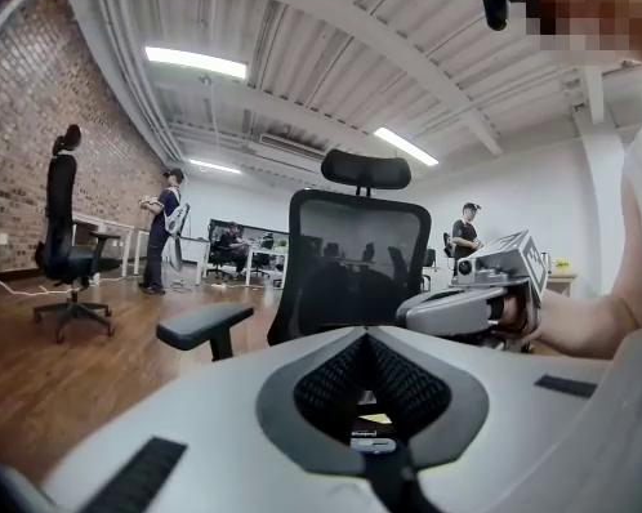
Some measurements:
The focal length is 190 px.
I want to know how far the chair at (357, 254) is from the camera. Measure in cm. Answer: ~63.5 centimetres
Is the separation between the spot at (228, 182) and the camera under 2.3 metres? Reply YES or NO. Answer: NO
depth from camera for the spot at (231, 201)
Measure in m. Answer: ~4.405 metres
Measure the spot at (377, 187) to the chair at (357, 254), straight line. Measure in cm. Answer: ~29.6 centimetres
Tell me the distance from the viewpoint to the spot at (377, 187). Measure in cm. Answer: ~71.7 centimetres
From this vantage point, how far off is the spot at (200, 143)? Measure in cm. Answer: ~336.0 centimetres
